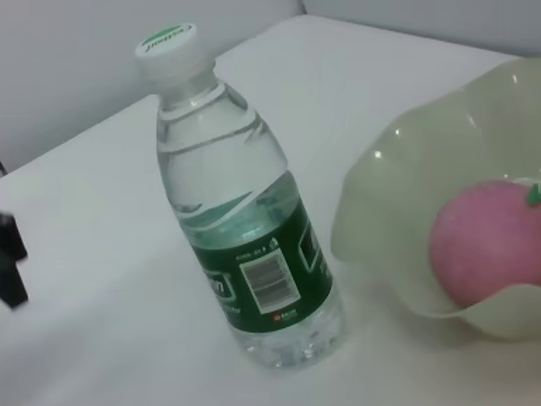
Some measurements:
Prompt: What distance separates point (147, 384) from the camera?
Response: About 46.5 cm

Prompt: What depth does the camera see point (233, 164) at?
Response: About 38.2 cm

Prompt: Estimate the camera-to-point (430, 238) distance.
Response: About 41.4 cm

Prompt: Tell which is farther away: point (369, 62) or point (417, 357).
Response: Point (369, 62)

